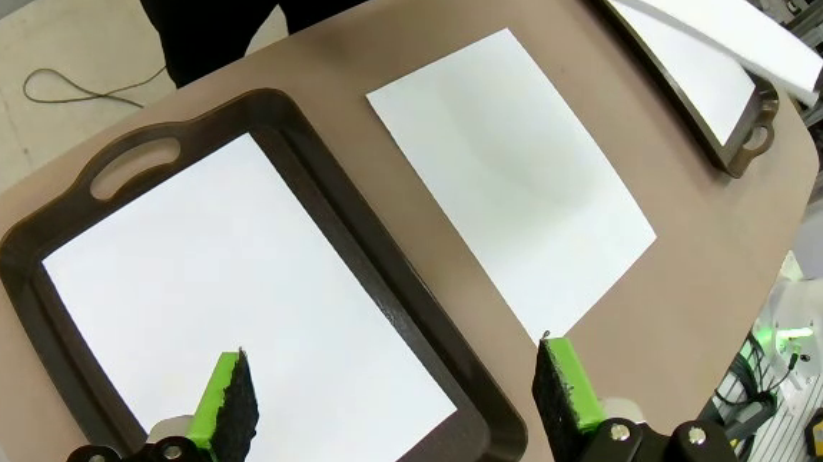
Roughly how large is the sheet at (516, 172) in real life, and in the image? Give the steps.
Physical size: about 29.4 cm
Edge pixels: (439, 60), (601, 295)
Size in the image = sqrt((601 - 439)^2 + (295 - 60)^2) = 285 px
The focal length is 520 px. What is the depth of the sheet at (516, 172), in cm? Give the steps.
Depth = focal length * physical size / size in the image = 520 * 29.4 / 285 = 53.6 cm
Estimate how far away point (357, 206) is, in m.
0.43
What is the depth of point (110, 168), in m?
0.40
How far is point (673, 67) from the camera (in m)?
0.63
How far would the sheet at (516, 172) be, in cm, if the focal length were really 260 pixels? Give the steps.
Depth = focal length * physical size / size in the image = 260 * 29.4 / 285 = 26.8 cm
